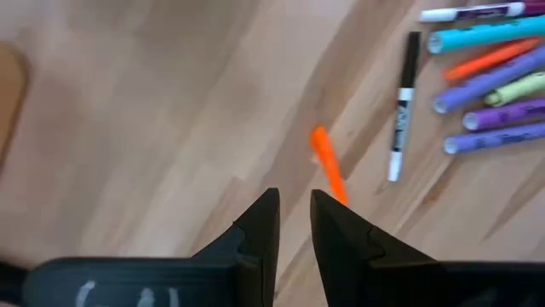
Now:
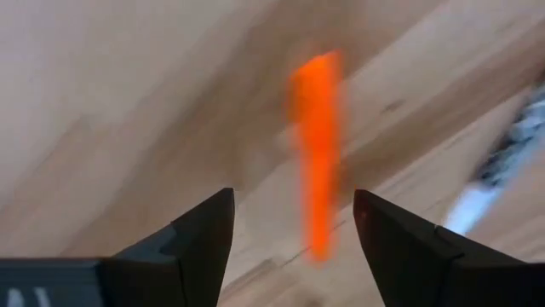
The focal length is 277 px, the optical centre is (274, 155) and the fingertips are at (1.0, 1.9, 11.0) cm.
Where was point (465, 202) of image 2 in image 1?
[394, 160]
